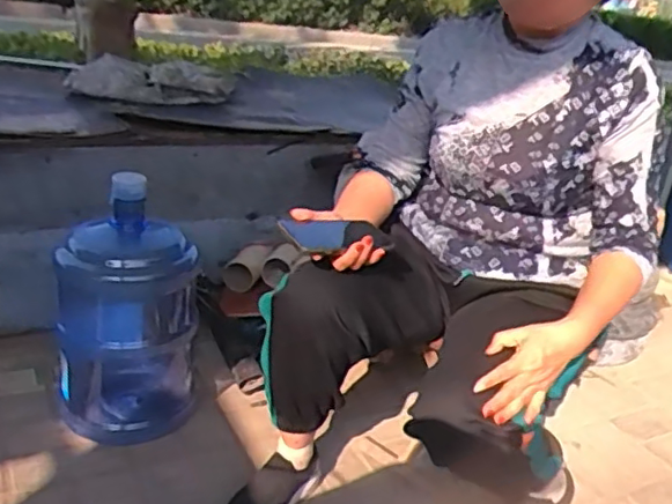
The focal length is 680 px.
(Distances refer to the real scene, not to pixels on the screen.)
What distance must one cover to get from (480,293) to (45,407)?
33.87 inches

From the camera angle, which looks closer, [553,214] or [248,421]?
[553,214]

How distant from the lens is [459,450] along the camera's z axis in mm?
853

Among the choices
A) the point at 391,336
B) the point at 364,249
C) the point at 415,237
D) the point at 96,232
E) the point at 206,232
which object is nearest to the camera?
the point at 364,249

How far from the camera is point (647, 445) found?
1.420 meters

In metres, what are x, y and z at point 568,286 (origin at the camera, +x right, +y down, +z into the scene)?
(0.358, 0.053, 1.039)

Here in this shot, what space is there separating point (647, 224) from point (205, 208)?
1.047 metres

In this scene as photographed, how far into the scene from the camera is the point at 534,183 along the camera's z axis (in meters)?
0.972

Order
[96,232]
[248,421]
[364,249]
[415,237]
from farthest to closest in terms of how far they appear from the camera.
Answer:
[248,421], [96,232], [415,237], [364,249]

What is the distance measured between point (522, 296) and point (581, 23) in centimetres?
41.0

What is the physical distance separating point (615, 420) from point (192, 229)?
1083 millimetres

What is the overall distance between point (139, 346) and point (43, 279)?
49.9 cm

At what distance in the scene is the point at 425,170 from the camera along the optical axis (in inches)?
44.72

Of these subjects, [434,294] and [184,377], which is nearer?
[434,294]

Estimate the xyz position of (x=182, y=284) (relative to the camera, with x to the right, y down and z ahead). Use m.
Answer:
(-0.265, 0.057, 1.186)

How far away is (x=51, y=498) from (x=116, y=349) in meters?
0.258

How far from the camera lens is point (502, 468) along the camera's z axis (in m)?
0.867

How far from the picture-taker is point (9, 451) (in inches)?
48.68

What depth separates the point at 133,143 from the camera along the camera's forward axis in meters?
1.544

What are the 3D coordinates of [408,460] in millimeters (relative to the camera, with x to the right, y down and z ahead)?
(137, 392, 1277)

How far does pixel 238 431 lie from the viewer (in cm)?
136.7

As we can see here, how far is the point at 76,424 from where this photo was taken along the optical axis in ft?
4.137

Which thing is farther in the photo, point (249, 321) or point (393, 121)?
point (249, 321)
